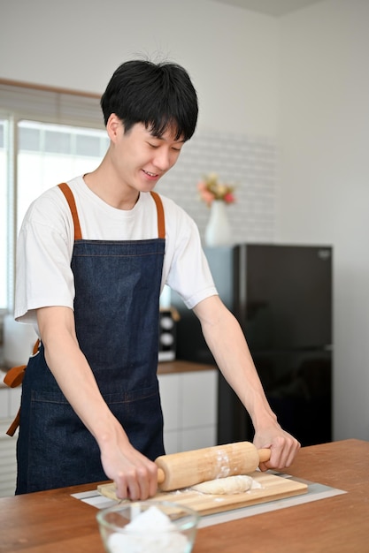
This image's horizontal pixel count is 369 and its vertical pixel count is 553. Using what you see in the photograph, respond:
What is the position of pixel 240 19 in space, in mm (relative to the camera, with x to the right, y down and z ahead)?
(371, -1709, 4902)

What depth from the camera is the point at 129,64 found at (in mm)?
1840

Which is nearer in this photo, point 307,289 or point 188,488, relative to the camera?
point 188,488

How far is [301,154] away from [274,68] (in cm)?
65

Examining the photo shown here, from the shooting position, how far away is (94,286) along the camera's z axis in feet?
6.46

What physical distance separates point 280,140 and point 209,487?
396 centimetres

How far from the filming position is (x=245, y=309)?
13.4 ft

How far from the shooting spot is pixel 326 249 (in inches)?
170

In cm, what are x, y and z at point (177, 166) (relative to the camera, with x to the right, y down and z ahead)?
(-4, -69, 463)

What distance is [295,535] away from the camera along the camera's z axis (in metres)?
1.30

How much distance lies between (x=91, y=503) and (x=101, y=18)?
3.49m

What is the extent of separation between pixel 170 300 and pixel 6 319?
111cm

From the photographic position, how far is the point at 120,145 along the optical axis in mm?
1834

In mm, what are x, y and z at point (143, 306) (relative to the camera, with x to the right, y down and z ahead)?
(-113, 82, 2047)

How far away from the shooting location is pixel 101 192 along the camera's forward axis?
1.99 m

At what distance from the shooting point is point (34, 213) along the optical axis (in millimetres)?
1808

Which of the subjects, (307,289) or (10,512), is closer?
(10,512)

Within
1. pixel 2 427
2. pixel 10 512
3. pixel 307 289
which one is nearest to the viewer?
pixel 10 512

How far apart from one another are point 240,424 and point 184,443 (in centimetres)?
34

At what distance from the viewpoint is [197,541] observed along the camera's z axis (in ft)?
4.16

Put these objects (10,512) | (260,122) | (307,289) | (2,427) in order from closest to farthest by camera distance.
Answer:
(10,512) → (2,427) → (307,289) → (260,122)

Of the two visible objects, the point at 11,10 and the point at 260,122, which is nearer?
the point at 11,10

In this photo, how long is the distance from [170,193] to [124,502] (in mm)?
3340
